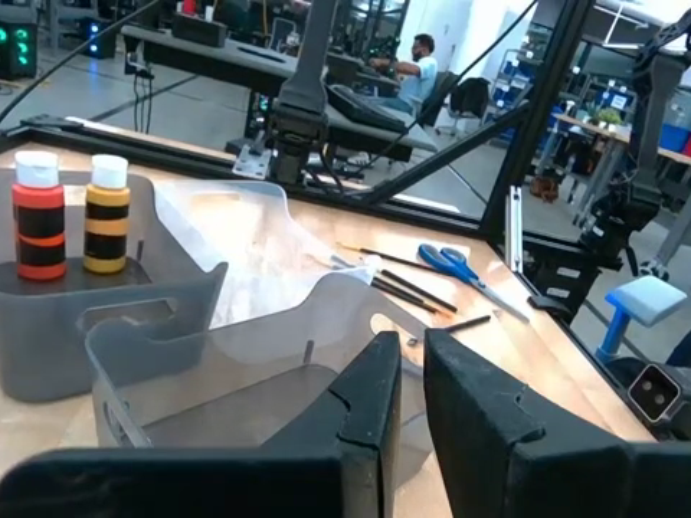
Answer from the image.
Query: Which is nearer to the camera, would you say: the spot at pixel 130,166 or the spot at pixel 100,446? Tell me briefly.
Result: the spot at pixel 100,446
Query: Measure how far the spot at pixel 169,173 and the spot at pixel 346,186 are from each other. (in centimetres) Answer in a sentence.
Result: The distance is about 30 centimeters.
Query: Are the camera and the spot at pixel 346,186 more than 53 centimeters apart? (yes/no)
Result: yes
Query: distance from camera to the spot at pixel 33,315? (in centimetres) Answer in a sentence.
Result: The spot at pixel 33,315 sits about 27 centimeters away.
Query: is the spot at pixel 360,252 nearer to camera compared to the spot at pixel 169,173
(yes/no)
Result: yes
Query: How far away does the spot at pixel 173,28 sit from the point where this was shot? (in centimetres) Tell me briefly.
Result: Approximately 138 centimeters.
